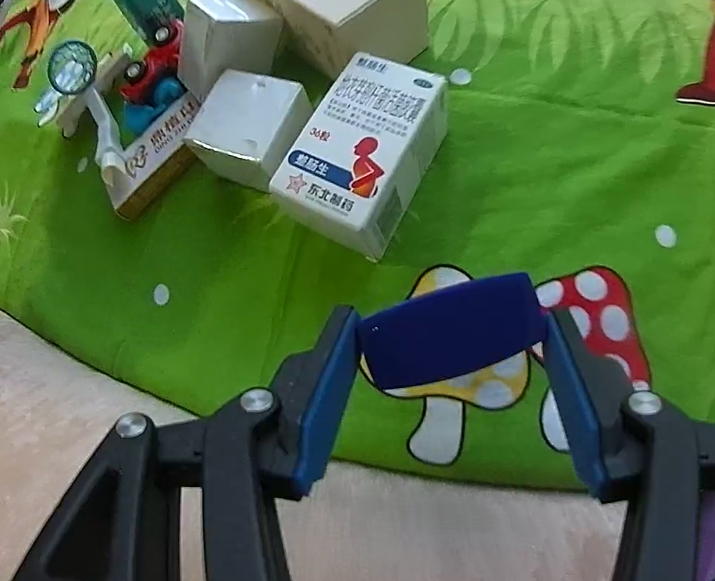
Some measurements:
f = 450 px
camera to pixel [550, 134] longer than camera to pixel [480, 499]?
A. Yes
B. No
-> A.
In this picture, how far from the camera is pixel [182, 285]?
A. 119 mm
B. 201 mm
-> B.
What distance is there between pixel [228, 2] and pixel [182, 285]?
A. 133 mm
B. 219 mm
-> A.
how far pixel [697, 208] from pixel [583, 562]
A. 159 mm
B. 90 mm
-> A.
does pixel [697, 208] exceed 300 mm in distance from the camera
A. No
B. Yes
-> A.
Give the range difference of pixel [228, 2] relative to pixel [583, 562].
A. 26 mm
B. 57 mm
C. 39 mm
D. 18 mm
-> C.
What depth does the camera see pixel [400, 186] at?
A. 79 mm
B. 162 mm
-> B.
